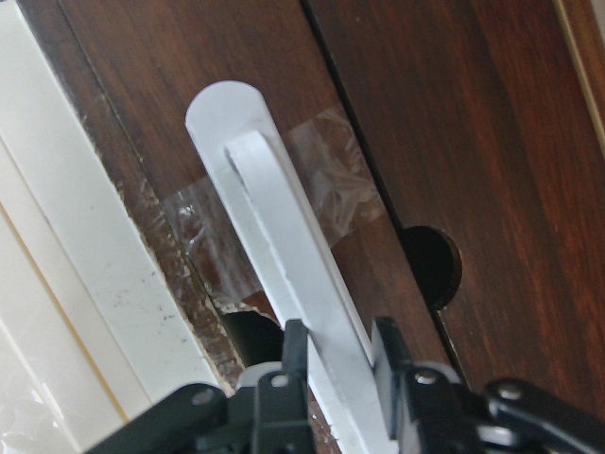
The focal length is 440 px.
distance between the surface at <519, 78> and the surface at <456, 340>:
11.3 centimeters
d(the surface at <20, 198>, the surface at <345, 317>):
12.4 centimeters
depth at the surface at <345, 317>:
14.0 centimeters
depth reading for the surface at <529, 188>:
18.9 centimeters
